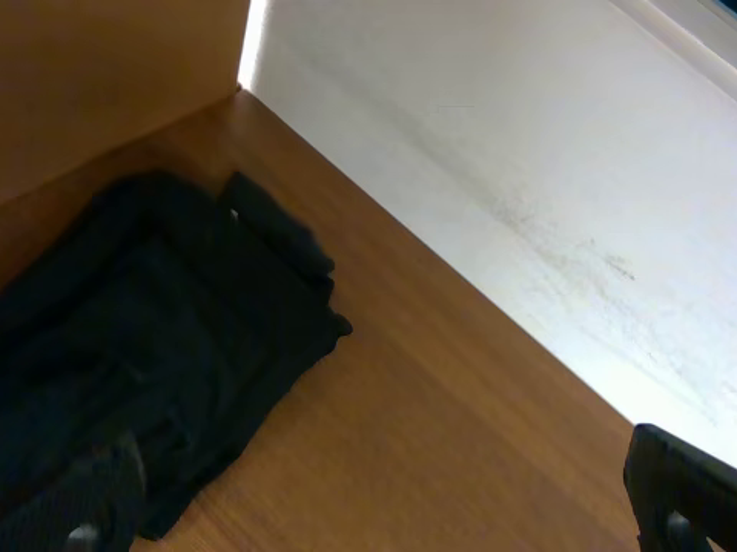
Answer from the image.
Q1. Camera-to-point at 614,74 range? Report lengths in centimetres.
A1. 42.9 cm.

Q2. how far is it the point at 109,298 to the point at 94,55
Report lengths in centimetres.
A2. 24.6 cm.

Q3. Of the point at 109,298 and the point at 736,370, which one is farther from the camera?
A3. The point at 736,370.

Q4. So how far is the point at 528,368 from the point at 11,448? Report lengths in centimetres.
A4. 53.9 cm.

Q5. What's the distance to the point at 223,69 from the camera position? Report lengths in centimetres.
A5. 65.6 cm.

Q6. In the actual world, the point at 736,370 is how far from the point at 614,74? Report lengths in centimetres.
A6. 34.3 cm.

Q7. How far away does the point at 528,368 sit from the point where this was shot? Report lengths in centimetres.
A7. 63.8 cm.

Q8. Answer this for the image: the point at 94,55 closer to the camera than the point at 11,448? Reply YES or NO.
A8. NO.

